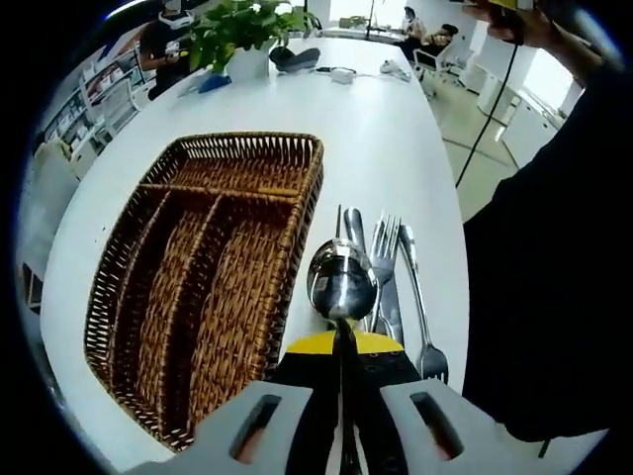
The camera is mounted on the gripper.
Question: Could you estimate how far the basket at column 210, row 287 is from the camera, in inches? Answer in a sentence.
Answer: Measured from the camera, the basket at column 210, row 287 is 7.1 in away.

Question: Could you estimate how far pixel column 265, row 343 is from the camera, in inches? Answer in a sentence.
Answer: Measured from the camera, pixel column 265, row 343 is 4.8 in away.

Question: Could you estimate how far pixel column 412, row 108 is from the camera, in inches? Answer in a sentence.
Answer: Measured from the camera, pixel column 412, row 108 is 15.0 in away.

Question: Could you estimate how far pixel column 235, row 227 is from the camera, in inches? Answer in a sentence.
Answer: Measured from the camera, pixel column 235, row 227 is 8.3 in away.

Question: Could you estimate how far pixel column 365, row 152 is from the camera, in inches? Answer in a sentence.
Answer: Measured from the camera, pixel column 365, row 152 is 11.2 in away.

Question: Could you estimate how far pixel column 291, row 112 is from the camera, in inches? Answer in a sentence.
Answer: Measured from the camera, pixel column 291, row 112 is 13.3 in away.

